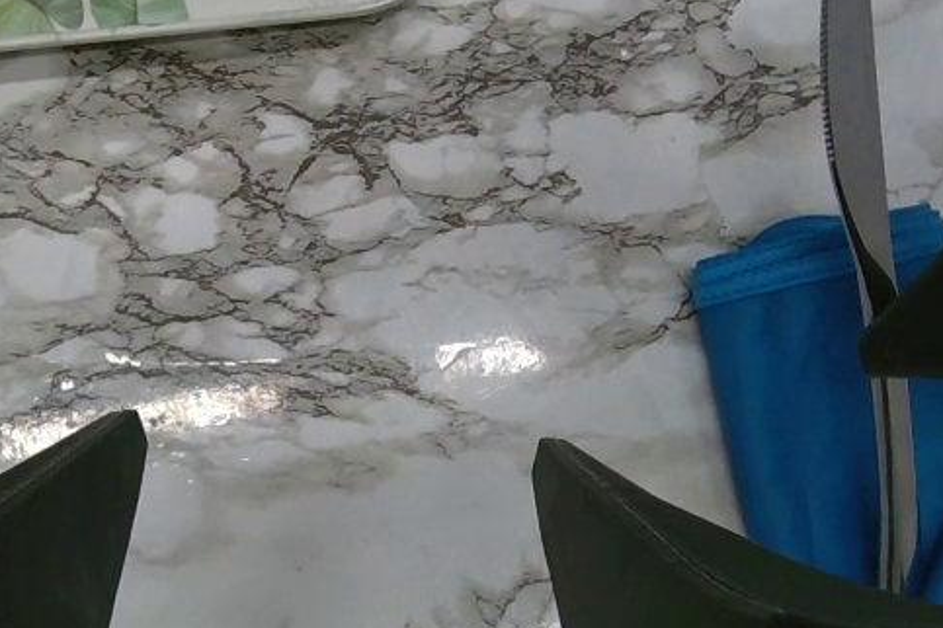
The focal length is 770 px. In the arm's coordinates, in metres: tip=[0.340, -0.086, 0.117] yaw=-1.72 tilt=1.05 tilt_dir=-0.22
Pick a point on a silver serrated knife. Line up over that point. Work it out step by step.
Silver serrated knife: at (850, 73)
Spot straight below the gripper: (305, 473)
Offset right in the picture ~ 0.146 m
Offset up in the picture ~ 0.108 m
Picture right, in the arm's axes = (cos(yaw), sin(yaw)) = (cos(-1.72), sin(-1.72)) = (-0.149, -0.989)
Picture up, in the arm's axes = (-sin(yaw), cos(yaw)) = (0.989, -0.149)
Move = offset right * picture right + offset up * picture up = 0.146 * (-0.149, -0.989) + 0.108 * (0.989, -0.149) = (0.085, -0.160) m
New position = tip + move = (0.340, -0.086) + (0.085, -0.160) = (0.425, -0.246) m
Distance to move = sqrt(0.085**2 + (-0.160)**2) = 0.181 m
Lined up before the move (within 0.02 m)? 0.181 >= 0.02, so no
